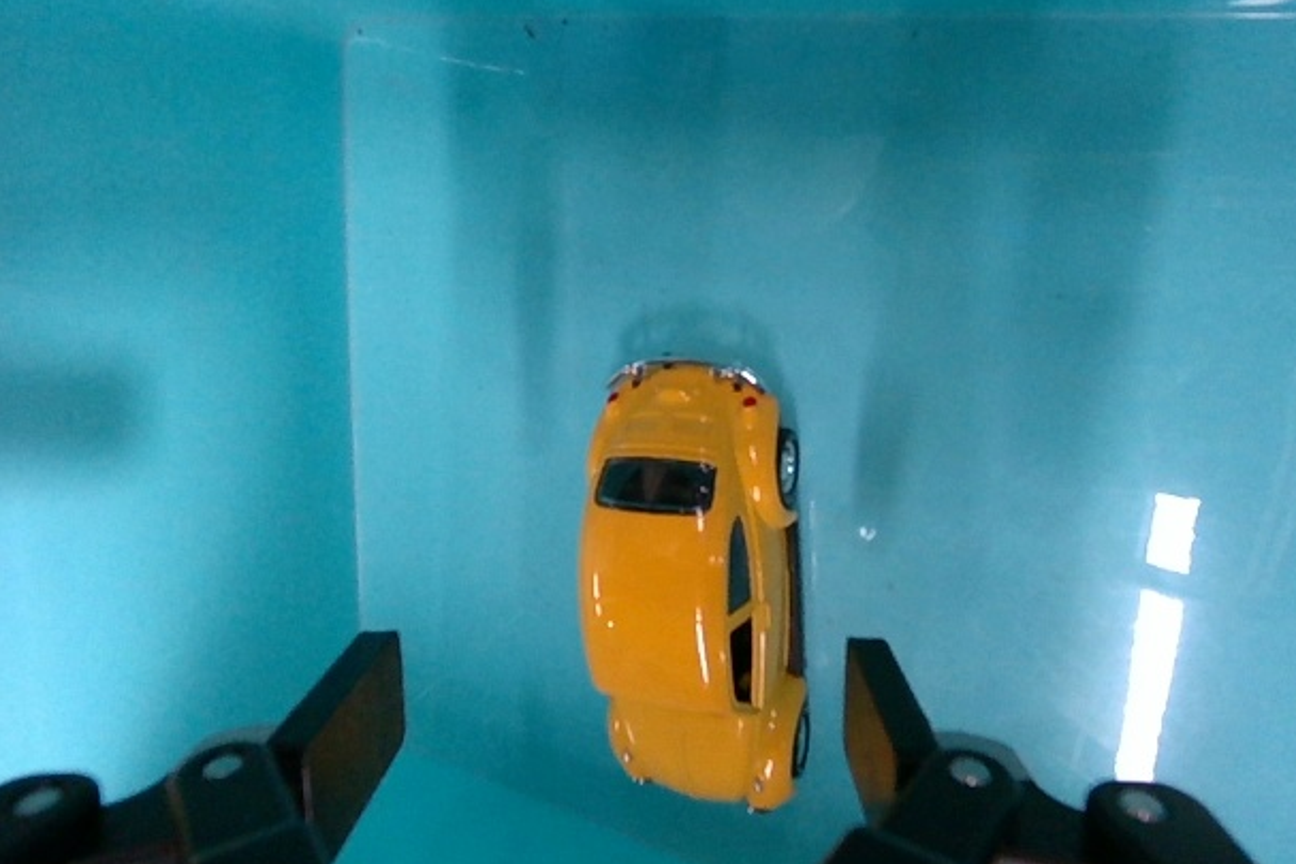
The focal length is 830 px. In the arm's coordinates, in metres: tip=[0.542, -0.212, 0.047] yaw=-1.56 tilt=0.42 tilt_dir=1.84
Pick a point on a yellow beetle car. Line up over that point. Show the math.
Yellow beetle car: at (690, 583)
Spot straight below the gripper: (645, 643)
Offset right in the image ≈ 0.010 m
Offset up in the image ≈ 0.016 m
Image right, in the arm's axes = (cos(yaw), sin(yaw)) = (cos(-1.56), sin(-1.56)) = (0.011, -1.000)
Image up, in the arm's axes = (-sin(yaw), cos(yaw)) = (1.000, 0.011)
Move = offset right × image right + offset up × image up = 0.010 × (0.011, -1.000) + 0.016 × (1.000, 0.011) = (0.016, -0.010) m
Target = tip + move = (0.542, -0.212) + (0.016, -0.010) = (0.558, -0.222) m
Distance to move = √(0.016² + (-0.010)²) = 0.019 m
Lined up to begin with (within 0.02 m)? 0.019 < 0.02, so yes
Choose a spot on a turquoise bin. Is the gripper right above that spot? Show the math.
Turquoise bin: at (387, 144)
Spot straight below the gripper: (645, 643)
Offset right in the image ≈ -0.093 m
Offset up in the image ≈ 0.104 m
Image right, in the arm's axes = (cos(yaw), sin(yaw)) = (cos(-1.56), sin(-1.56)) = (0.011, -1.000)
Image up, in the arm's axes = (-sin(yaw), cos(yaw)) = (1.000, 0.011)
Move = offset right × image right + offset up × image up = -0.093 × (0.011, -1.000) + 0.104 × (1.000, 0.011) = (0.103, 0.094) m
Target = tip + move = (0.542, -0.212) + (0.103, 0.094) = (0.645, -0.118) m
Distance to move = √(0.103² + 0.094²) = 0.139 m
Lined up (within 0.02 m)? 0.139 ≥ 0.02, so no
